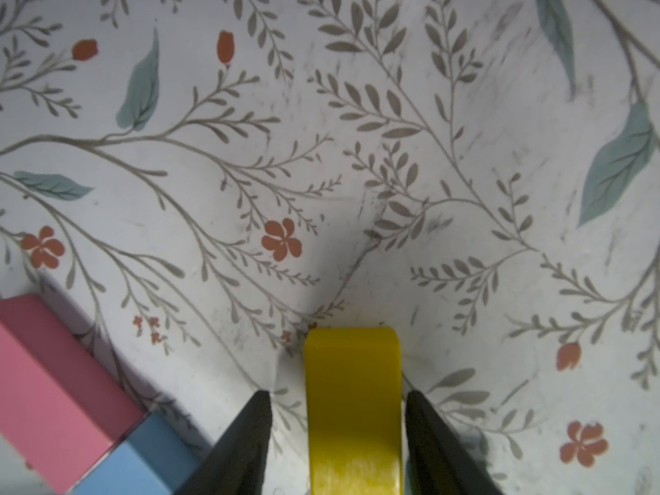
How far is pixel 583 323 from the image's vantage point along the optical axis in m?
0.094

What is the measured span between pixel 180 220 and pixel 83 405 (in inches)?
2.57

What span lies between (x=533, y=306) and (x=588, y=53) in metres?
0.079

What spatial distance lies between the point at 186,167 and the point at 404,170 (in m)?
0.077

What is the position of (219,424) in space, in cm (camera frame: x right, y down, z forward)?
(-4.2, 6.3, 10.7)

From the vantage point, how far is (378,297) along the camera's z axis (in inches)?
3.87

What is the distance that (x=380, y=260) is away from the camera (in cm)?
9.7

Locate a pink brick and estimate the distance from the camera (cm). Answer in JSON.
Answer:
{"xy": [26, 377], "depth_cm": 9.4}

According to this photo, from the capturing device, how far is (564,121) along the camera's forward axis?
8.9 cm

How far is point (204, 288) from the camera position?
0.337 feet

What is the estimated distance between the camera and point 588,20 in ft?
0.282

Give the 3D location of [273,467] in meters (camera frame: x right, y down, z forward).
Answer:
(-0.022, 0.079, 0.107)

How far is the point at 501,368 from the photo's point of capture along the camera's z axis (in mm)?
97

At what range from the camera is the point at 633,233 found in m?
0.090

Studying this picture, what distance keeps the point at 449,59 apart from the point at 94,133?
125 millimetres
